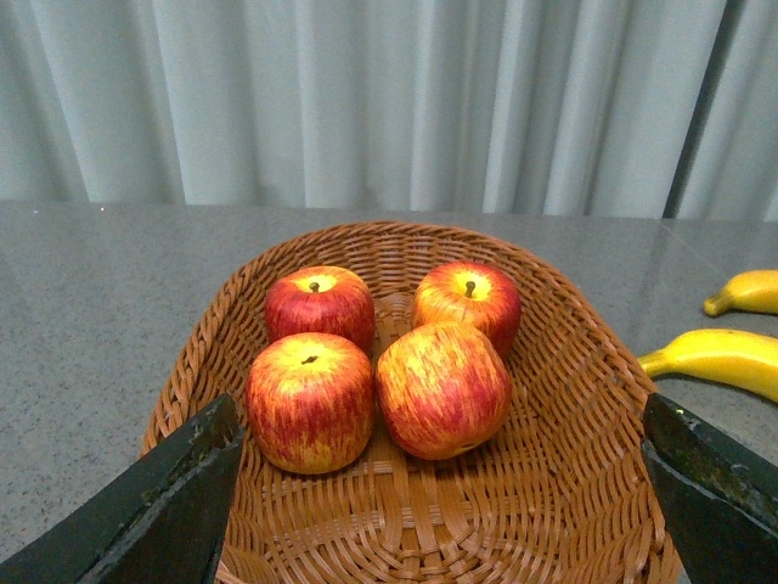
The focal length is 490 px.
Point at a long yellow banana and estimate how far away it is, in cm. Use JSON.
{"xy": [725, 355], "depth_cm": 33.2}
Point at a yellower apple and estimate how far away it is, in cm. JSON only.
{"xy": [471, 292], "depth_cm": 30.6}
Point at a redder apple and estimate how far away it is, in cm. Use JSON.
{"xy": [309, 383], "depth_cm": 22.8}
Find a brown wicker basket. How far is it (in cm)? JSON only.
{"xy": [550, 504], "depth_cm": 24.2}
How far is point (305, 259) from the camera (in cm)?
38.8
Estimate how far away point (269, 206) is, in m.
0.712
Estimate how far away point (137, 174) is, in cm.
65.3
